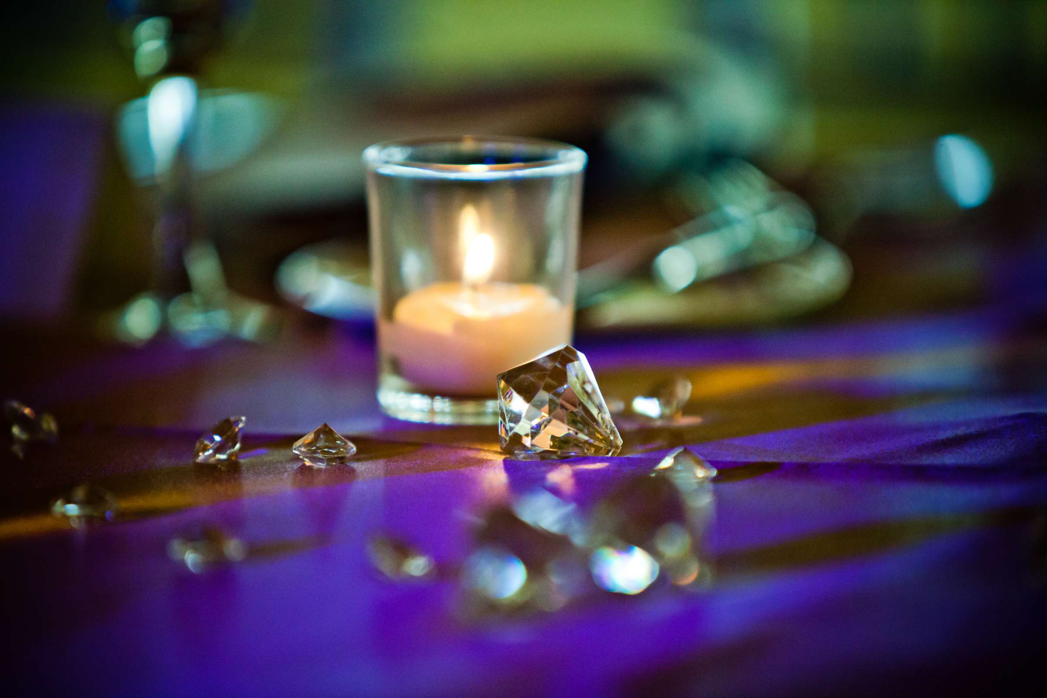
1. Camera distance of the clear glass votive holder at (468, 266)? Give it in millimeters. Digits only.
362
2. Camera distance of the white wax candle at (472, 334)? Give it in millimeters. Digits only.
351
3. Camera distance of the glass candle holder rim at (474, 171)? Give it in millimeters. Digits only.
348
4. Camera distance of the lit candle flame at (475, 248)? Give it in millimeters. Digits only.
361
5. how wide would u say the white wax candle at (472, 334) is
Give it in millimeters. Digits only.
46
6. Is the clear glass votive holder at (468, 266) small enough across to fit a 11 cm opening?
yes
